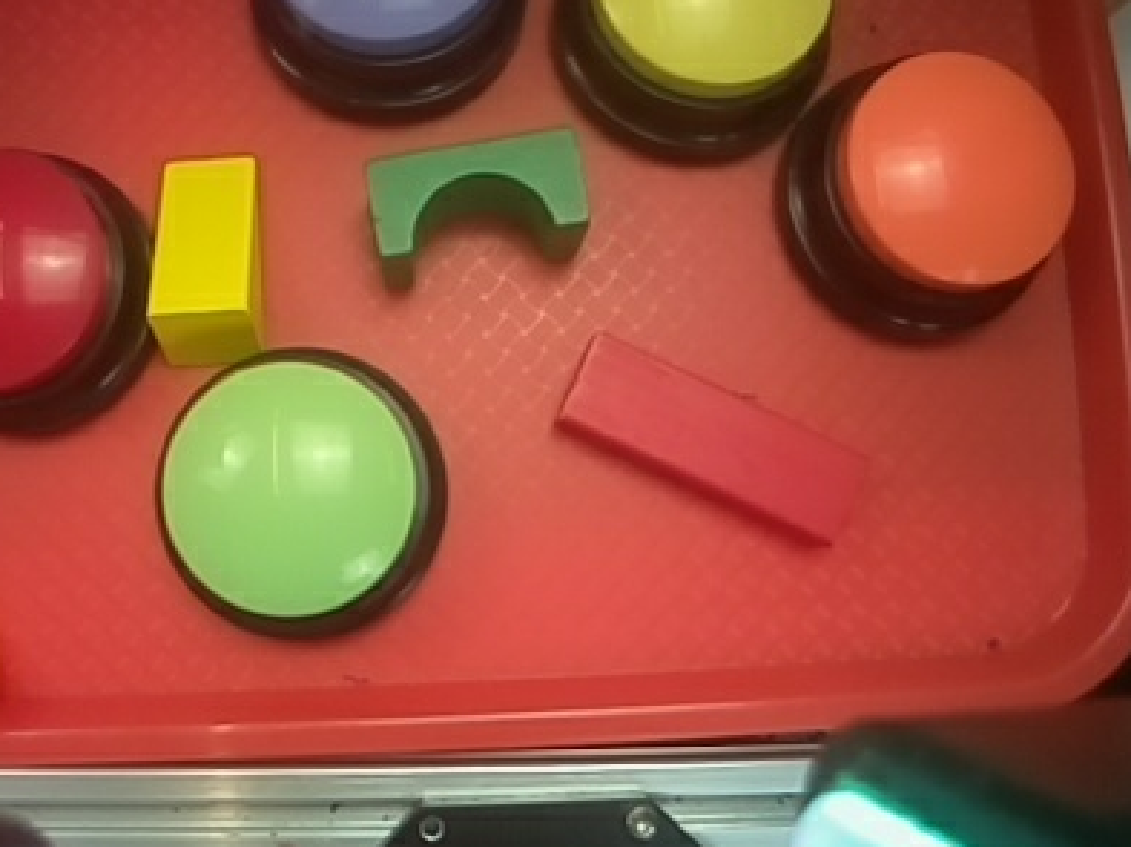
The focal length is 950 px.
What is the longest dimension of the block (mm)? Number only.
92
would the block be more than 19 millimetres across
Yes.
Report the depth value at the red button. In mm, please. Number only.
261
